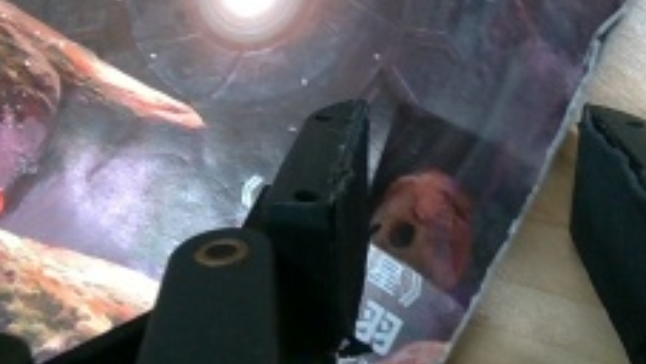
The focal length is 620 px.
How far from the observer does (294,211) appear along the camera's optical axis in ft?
0.236

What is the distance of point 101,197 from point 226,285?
7.4 centimetres

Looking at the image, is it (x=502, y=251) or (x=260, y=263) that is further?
(x=502, y=251)

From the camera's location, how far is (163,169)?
12.7cm

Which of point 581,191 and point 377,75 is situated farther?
point 377,75

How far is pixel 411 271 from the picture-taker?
0.114 m

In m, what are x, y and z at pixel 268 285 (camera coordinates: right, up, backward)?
(-0.005, -0.010, -0.065)

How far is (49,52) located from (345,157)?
0.082 meters

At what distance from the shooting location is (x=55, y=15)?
0.134 metres

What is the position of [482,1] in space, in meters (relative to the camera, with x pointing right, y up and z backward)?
(0.029, 0.033, -0.107)

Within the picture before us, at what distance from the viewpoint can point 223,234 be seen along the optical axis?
74mm

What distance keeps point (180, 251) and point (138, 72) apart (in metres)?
0.067

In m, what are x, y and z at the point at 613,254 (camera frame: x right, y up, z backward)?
(0.039, -0.010, -0.079)

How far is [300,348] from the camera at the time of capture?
78 millimetres

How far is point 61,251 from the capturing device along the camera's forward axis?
135 millimetres

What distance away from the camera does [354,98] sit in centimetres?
11.4

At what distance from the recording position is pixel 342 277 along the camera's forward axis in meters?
0.078

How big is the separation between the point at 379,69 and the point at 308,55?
14 mm

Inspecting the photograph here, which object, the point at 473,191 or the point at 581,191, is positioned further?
the point at 473,191

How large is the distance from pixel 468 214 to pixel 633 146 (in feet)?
0.129
